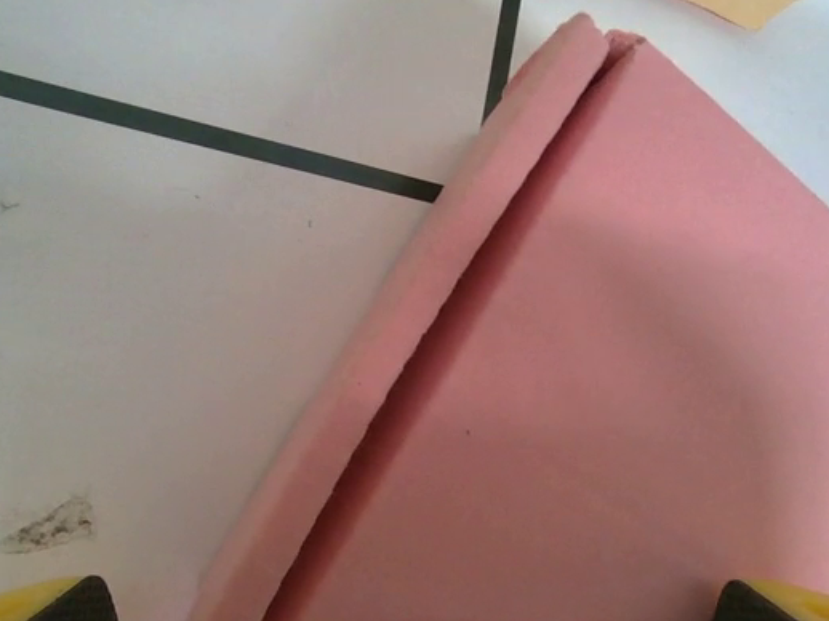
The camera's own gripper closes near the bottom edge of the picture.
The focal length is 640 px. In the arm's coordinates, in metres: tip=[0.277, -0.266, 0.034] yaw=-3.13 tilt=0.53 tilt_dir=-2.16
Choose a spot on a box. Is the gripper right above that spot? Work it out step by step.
Box: at (616, 423)
Where the gripper would land: (414, 608)
Offset right in the picture: about 0.026 m
Offset up in the picture: about 0.029 m
Picture right, in the arm's axes = (cos(yaw), sin(yaw)) = (cos(-3.13), sin(-3.13)) = (-1.000, -0.012)
Picture up, in the arm's axes = (-sin(yaw), cos(yaw)) = (0.012, -1.000)
Move = offset right * picture right + offset up * picture up = 0.026 * (-1.000, -0.012) + 0.029 * (0.012, -1.000) = (-0.026, -0.029) m
Target = tip + move = (0.277, -0.266) + (-0.026, -0.029) = (0.251, -0.295) m
Length of the move = sqrt((-0.026)^2 + (-0.029)^2) = 0.039 m
Lined up (within 0.02 m)? 0.039 >= 0.02, so no
